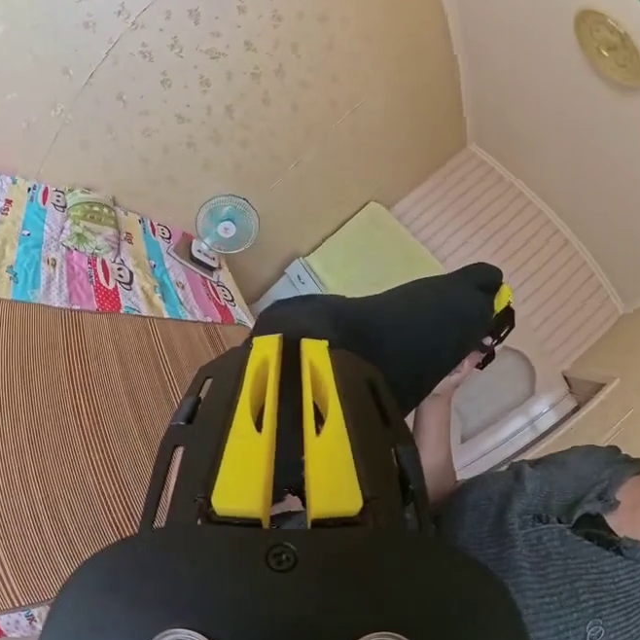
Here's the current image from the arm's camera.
1. Tell me how far into the scene the spot at pixel (237,266) sits, measured from the camera. In metres, please.
2.08 m
2. Relative to the camera, is the spot at pixel (510,233) nearer than the spot at pixel (56,394)? Write 1 for yes and 0 for no.
0
3. Determine the distance from the spot at pixel (237,266) to the spot at pixel (307,195). In metres, please.
0.76 m
4. What's the range from the camera to the spot at pixel (511,240) (metres)?
2.07 m
5. Could you check which is nearer to the camera, the spot at pixel (312,124) or the spot at pixel (128,266)?
The spot at pixel (128,266)
6. Give me the depth of the spot at pixel (307,195). In metres, please.
1.92 m
7. Straight-line distance, the spot at pixel (56,394) to the spot at pixel (511,240) (metres)?
2.99 m
